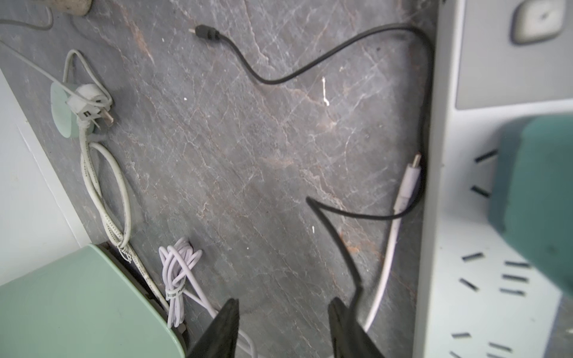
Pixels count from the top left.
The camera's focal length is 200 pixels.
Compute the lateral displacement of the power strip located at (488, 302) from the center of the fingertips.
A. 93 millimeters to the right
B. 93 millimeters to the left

A. 93 millimeters to the right

